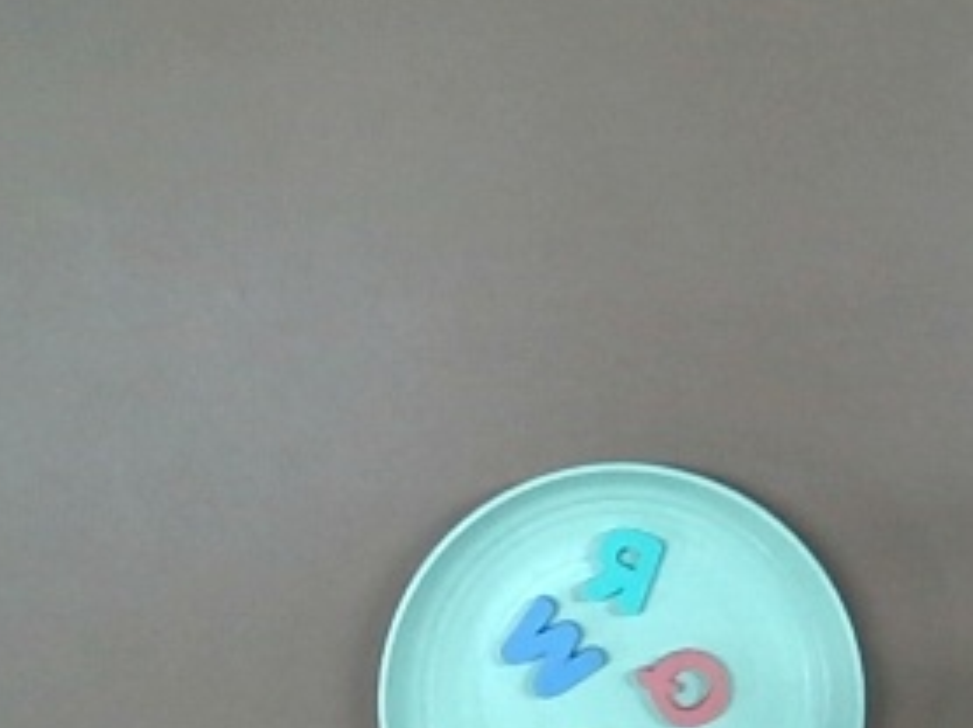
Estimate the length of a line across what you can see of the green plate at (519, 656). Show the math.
Real span ≈ 20.0 cm
Opposite edges: (379, 703), (862, 703)
Span in the image = 862 - 379 = 483 px
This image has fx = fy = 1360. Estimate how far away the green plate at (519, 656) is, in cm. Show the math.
Distance from the camera = focal length · real span / span in the image = 1360 · 20.0 / 483 = 56.3 cm
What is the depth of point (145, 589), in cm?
58.5
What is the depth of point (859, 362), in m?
0.57
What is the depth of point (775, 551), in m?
0.56
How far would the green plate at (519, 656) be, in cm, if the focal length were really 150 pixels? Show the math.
Distance from the camera = focal length · real span / span in the image = 150 · 20.0 / 483 = 6.2 cm
